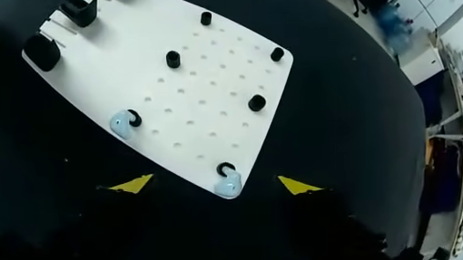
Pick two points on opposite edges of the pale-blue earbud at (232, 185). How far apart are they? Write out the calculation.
Physical size ≈ 1.4 cm
Opposite edges: (219, 179), (241, 190)
Size in the image = √((241 - 219)² + (190 - 179)²) = 25 px
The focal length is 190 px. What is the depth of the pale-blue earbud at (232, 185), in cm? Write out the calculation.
Depth = focal length × physical size / size in the image = 190 × 1.4 / 25 = 10.6 cm
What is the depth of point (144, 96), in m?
0.150
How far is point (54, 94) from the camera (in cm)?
14.2
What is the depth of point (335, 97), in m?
0.193
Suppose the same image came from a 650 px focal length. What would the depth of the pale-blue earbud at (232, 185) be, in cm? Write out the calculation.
Depth = focal length × physical size / size in the image = 650 × 1.4 / 25 = 36.4 cm
